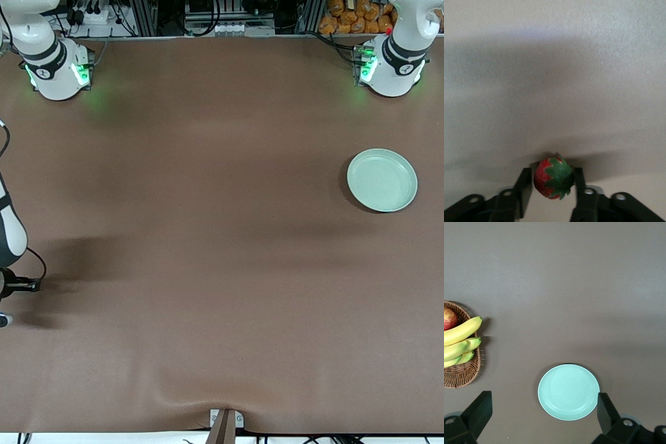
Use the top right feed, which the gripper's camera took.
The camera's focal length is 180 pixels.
**Question:** If you measured straight from the spot at pixel (452, 139) to the strawberry at (552, 178) with a ruler, what would you get? Tell me briefly.
**Answer:** The distance separating the spot at pixel (452, 139) and the strawberry at (552, 178) is roughly 0.088 m.

**Question:** camera to the strawberry at (552, 178) distance pls
Tell me briefly.
**Answer:** The depth of the strawberry at (552, 178) is 0.137 m.

**Question:** Has the spot at pixel (622, 53) got more than 0.09 m of space between it and the camera?
**Answer:** yes

